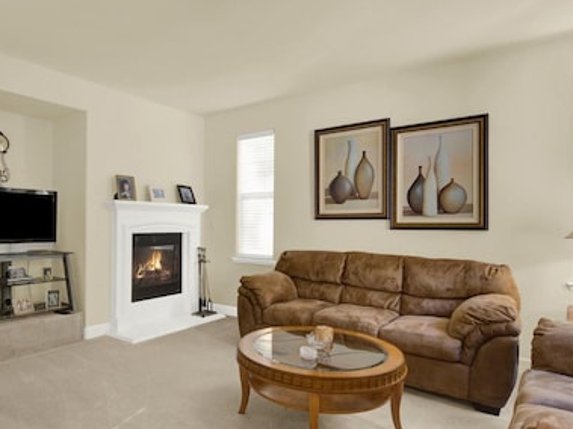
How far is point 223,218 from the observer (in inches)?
215

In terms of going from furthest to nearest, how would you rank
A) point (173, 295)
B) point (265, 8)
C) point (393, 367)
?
point (173, 295), point (265, 8), point (393, 367)

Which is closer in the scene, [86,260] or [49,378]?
[49,378]

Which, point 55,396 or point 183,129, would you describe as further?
point 183,129

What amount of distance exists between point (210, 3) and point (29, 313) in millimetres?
3303

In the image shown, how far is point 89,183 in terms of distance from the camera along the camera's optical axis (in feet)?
13.4

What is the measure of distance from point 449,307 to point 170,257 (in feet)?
10.3

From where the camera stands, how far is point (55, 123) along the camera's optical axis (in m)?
4.36

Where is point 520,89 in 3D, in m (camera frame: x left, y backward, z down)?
(-1.91, -3.81, -1.03)

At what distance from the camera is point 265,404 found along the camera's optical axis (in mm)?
2763

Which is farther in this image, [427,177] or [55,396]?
[427,177]

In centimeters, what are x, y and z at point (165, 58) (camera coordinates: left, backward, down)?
(110, -364, -141)

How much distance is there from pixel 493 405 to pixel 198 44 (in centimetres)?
339

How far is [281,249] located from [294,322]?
1.42 m

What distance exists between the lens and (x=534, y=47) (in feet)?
12.3

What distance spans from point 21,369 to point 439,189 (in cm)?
400

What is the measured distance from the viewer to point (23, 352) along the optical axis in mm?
3415

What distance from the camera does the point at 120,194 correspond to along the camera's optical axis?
4347mm

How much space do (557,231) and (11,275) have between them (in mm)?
4815

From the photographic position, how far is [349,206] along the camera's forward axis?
4.57m

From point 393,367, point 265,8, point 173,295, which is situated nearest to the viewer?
point 393,367

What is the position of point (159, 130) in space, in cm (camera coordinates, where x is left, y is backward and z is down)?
(159, -499, -104)

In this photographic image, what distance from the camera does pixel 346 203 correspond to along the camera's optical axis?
4.59m
